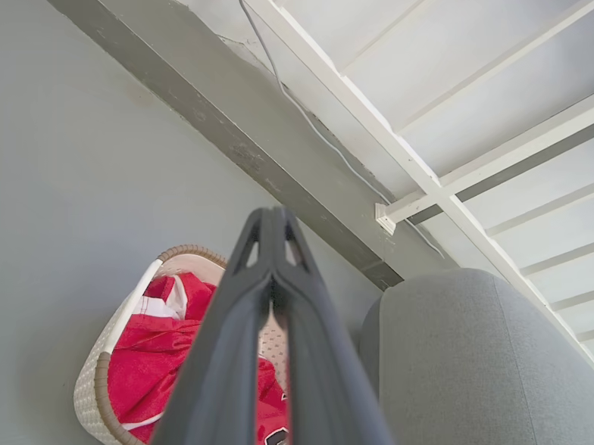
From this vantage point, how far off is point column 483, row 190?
111.5 cm.

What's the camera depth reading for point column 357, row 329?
83.5 cm.

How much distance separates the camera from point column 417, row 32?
87.9 cm.

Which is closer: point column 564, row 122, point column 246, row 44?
Point column 564, row 122.

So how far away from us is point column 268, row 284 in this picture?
7.8 cm.

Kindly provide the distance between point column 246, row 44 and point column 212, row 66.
18.6 cm.

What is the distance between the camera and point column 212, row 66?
76.5 cm.

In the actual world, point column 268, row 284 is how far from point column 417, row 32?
97.2 cm.

